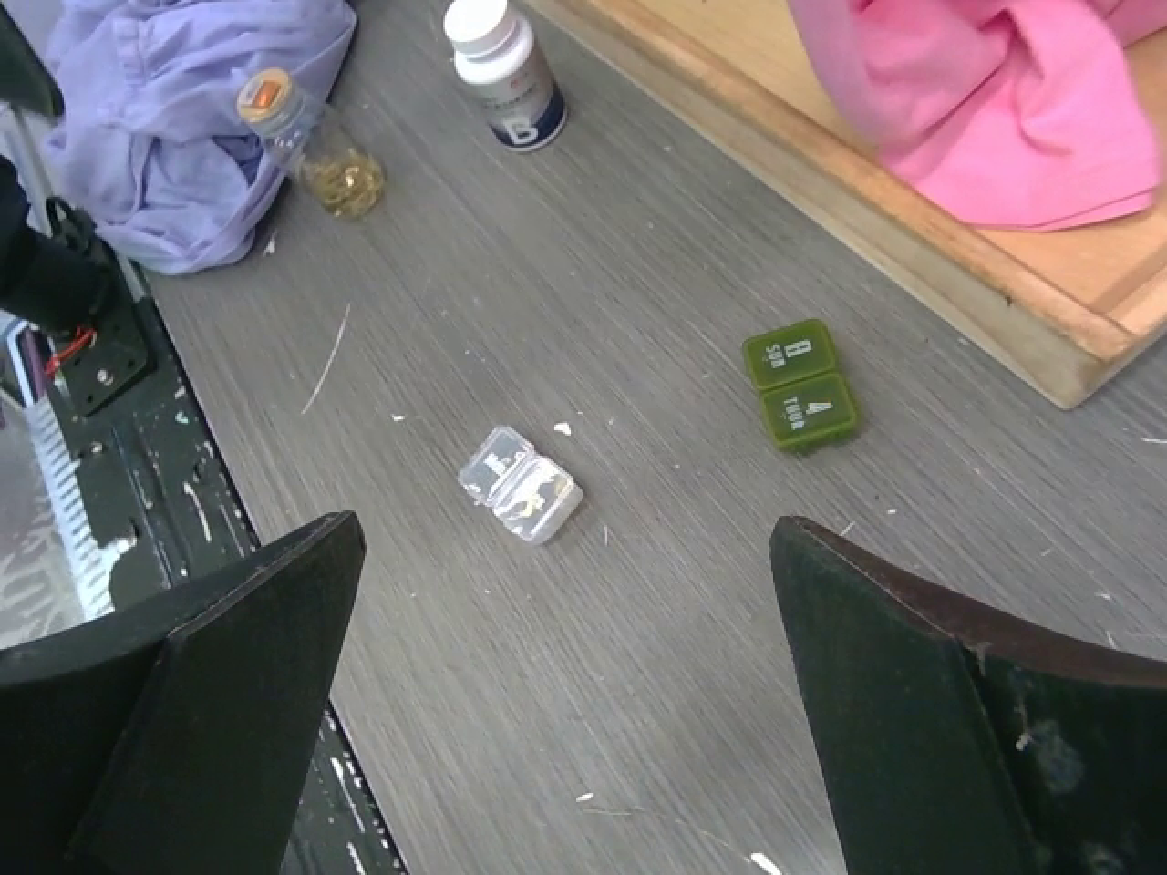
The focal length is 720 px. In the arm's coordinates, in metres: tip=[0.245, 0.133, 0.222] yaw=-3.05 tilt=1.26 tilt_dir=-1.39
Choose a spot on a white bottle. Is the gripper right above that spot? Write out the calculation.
White bottle: pixel (500, 62)
Spot straight below the gripper: (691, 640)
Offset right in the image: about -0.079 m
Offset up in the image: about 0.313 m
Image right, in the arm's axes = (cos(yaw), sin(yaw)) = (cos(-3.05), sin(-3.05)) = (-0.996, -0.091)
Image up, in the arm's axes = (-sin(yaw), cos(yaw)) = (0.091, -0.996)
Move = offset right * image right + offset up * image up = -0.079 * (-0.996, -0.091) + 0.313 * (0.091, -0.996) = (0.107, -0.305) m
New position = tip + move = (0.245, 0.133) + (0.107, -0.305) = (0.352, -0.172) m
Length of the move = sqrt(0.107^2 + (-0.305)^2) = 0.323 m
Lined up (within 0.02 m)? 0.323 >= 0.02, so no
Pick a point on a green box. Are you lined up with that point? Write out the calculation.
Green box: pixel (784, 356)
Spot straight below the gripper: (691, 640)
Offset right in the image: about 0.057 m
Offset up in the image: about 0.126 m
Image right, in the arm's axes = (cos(yaw), sin(yaw)) = (cos(-3.05), sin(-3.05)) = (-0.996, -0.091)
Image up, in the arm's axes = (-sin(yaw), cos(yaw)) = (0.091, -0.996)
Move = offset right * image right + offset up * image up = 0.057 * (-0.996, -0.091) + 0.126 * (0.091, -0.996) = (-0.045, -0.131) m
New position = tip + move = (0.245, 0.133) + (-0.045, -0.131) = (0.200, 0.002) m
Length of the move = sqrt((-0.045)^2 + (-0.131)^2) = 0.139 m
Lined up (within 0.02 m)? 0.139 >= 0.02, so no
